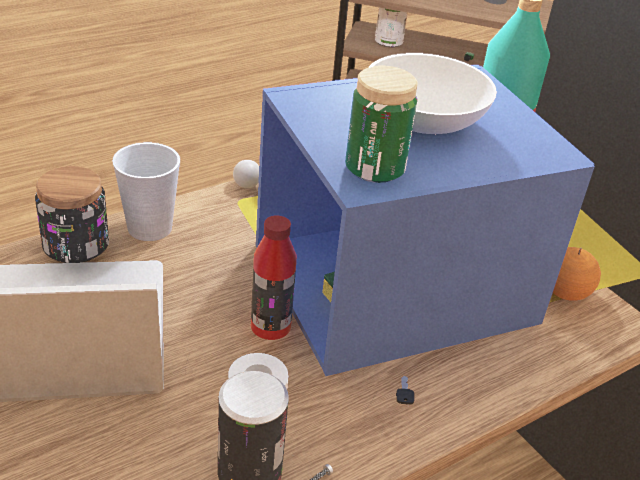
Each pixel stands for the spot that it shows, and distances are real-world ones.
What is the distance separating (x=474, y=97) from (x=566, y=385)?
36.1cm

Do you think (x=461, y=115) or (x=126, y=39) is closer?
(x=461, y=115)

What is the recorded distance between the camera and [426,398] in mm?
973

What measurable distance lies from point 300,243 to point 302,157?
0.132 meters

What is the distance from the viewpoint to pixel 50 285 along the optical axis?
1.055 meters

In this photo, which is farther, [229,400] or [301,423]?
[301,423]

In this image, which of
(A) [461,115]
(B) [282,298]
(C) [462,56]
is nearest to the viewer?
(A) [461,115]

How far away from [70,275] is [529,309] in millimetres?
582

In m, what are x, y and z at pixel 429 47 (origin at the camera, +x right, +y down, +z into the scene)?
(0.282, -0.497, 2.179)

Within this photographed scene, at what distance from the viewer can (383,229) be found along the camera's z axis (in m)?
0.878

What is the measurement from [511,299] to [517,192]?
0.169 metres

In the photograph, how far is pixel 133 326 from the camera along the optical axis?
825 millimetres

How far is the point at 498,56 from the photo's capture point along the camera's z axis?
117.7cm

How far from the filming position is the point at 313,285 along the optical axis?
1100 millimetres

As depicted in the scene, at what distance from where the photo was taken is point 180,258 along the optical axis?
1136 millimetres

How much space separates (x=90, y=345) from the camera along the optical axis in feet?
2.768

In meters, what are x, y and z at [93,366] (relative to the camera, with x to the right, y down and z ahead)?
(-0.236, 0.132, 0.879)
